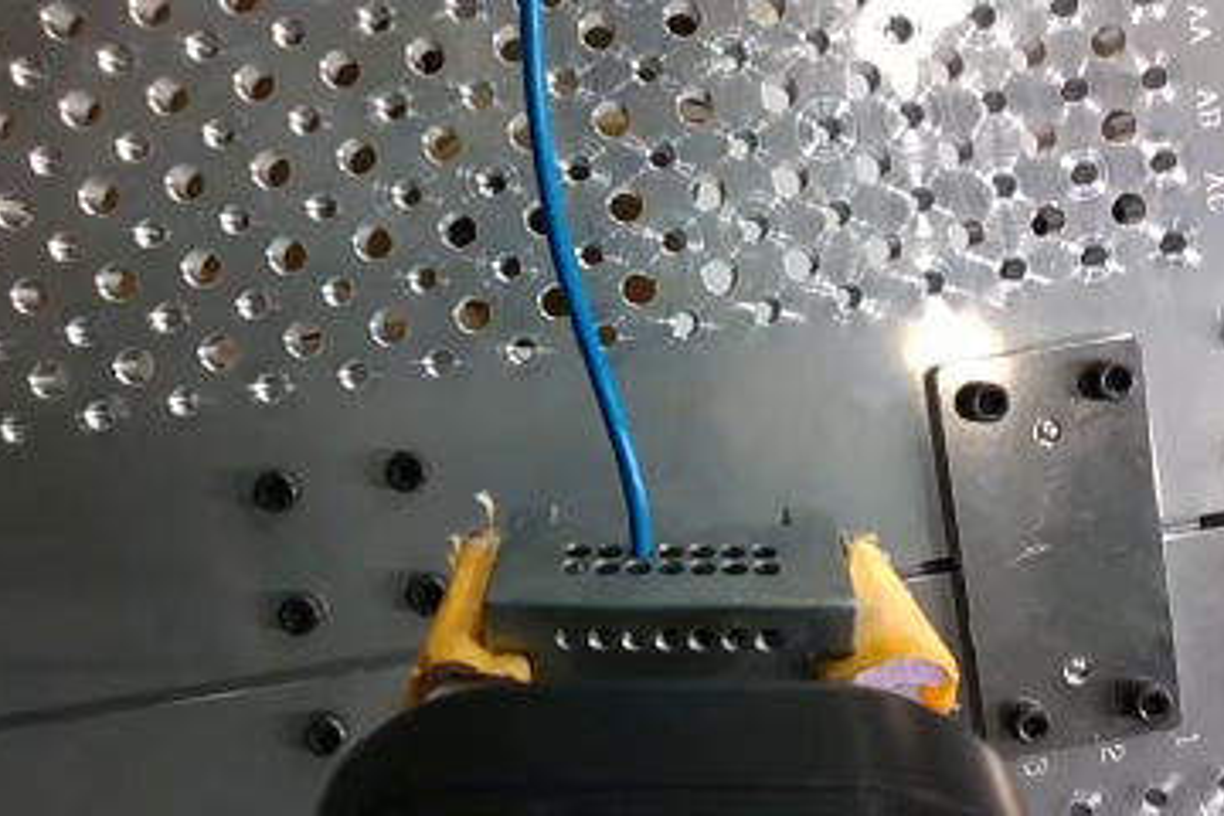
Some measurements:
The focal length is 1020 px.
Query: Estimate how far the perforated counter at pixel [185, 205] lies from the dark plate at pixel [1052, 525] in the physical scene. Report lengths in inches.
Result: Roughly 8.7 inches in a straight line.
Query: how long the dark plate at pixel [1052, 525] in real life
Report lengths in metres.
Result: 0.100 metres or so.
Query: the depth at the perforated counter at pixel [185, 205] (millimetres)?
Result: It's 239 millimetres away.
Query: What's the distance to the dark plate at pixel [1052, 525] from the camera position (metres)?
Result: The camera is 0.252 metres from the dark plate at pixel [1052, 525].
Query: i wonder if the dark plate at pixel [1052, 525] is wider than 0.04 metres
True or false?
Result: true
